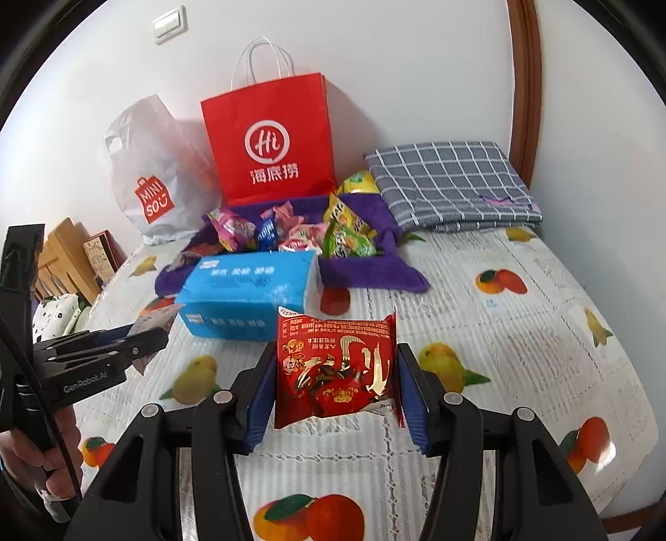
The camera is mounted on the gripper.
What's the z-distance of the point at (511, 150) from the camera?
0.477 m.
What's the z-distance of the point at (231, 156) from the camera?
0.411 m.
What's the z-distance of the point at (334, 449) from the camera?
0.170 m.
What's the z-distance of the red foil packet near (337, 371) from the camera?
0.093 m.
